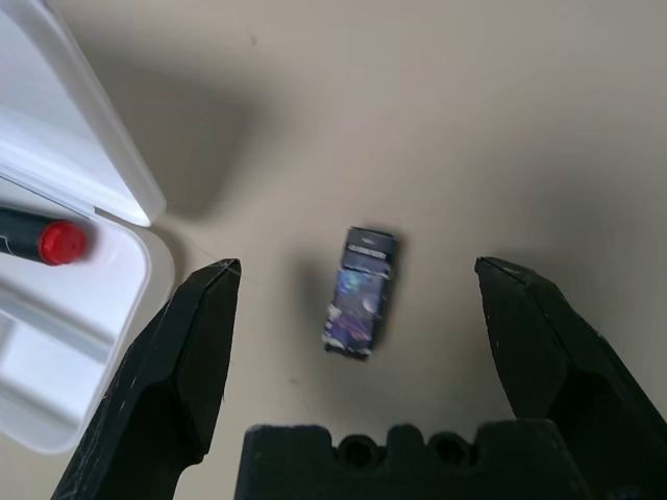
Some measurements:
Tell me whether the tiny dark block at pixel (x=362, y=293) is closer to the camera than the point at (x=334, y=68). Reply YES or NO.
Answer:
YES
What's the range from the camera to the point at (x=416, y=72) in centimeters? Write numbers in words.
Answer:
fifteen centimetres
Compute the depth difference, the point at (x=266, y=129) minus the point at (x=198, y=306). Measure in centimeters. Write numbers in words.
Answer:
seven centimetres
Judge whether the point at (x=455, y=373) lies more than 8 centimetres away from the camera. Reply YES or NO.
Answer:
YES
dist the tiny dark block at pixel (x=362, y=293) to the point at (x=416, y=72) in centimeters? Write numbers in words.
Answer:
nine centimetres
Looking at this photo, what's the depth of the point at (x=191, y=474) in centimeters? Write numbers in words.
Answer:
fifteen centimetres
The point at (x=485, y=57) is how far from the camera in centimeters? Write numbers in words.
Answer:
fifteen centimetres
